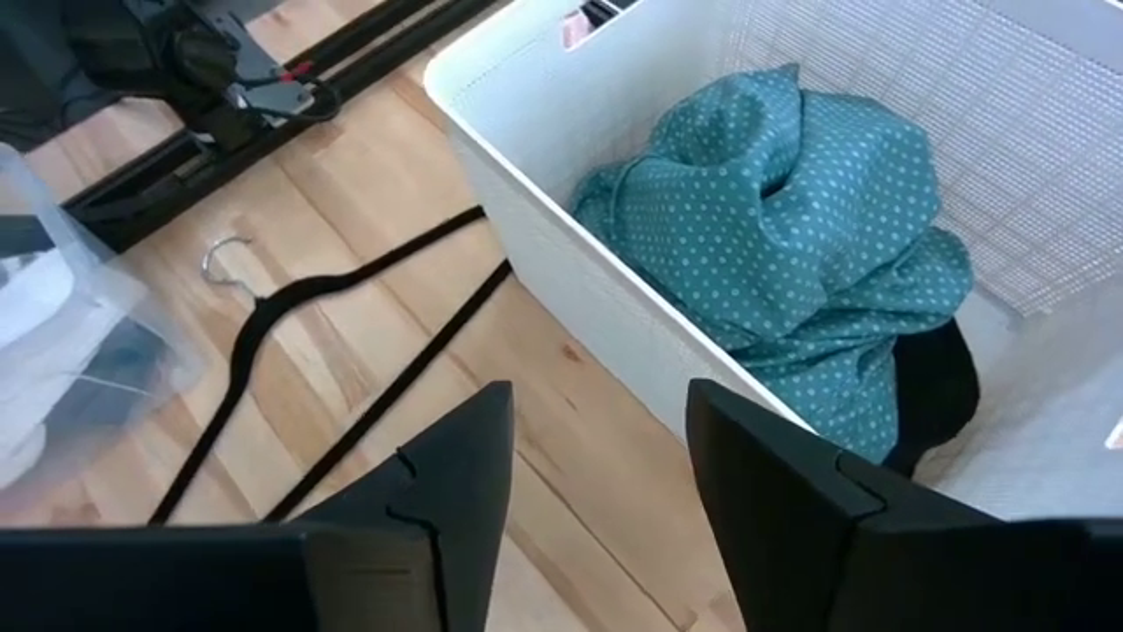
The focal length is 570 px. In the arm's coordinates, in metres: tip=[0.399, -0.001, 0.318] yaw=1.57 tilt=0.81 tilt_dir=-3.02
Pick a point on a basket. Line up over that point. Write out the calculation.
Basket: at (1001, 69)
Going straight down, the gripper lands at: (630, 532)
Error right in the picture ≈ 0.241 m
Error up in the picture ≈ 0.254 m
Picture right, in the arm's axes = (cos(yaw), sin(yaw)) = (cos(1.57), sin(1.57)) = (0.001, 1.000)
Picture up, in the arm's axes = (-sin(yaw), cos(yaw)) = (-1.000, 0.001)
Move = error right × picture right + error up × picture up = 0.241 × (0.001, 1.000) + 0.254 × (-1.000, 0.001) = (-0.254, 0.241) m
Target = tip + move = (0.399, -0.001) + (-0.254, 0.241) = (0.145, 0.240) m
Distance to move = √((-0.254)² + 0.241²) = 0.350 m
Already lined up (within 0.02 m)? 0.350 ≥ 0.02, so no
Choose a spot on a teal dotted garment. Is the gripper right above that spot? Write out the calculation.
Teal dotted garment: at (765, 216)
Going straight down, the gripper lands at: (630, 532)
Error right in the picture ≈ 0.074 m
Error up in the picture ≈ 0.130 m
Picture right, in the arm's axes = (cos(yaw), sin(yaw)) = (cos(1.57), sin(1.57)) = (0.001, 1.000)
Picture up, in the arm's axes = (-sin(yaw), cos(yaw)) = (-1.000, 0.001)
Move = error right × picture right + error up × picture up = 0.074 × (0.001, 1.000) + 0.130 × (-1.000, 0.001) = (-0.130, 0.074) m
Target = tip + move = (0.399, -0.001) + (-0.130, 0.074) = (0.269, 0.073) m
Distance to move = √((-0.130)² + 0.074²) = 0.150 m
Lined up (within 0.02 m)? 0.150 ≥ 0.02, so no
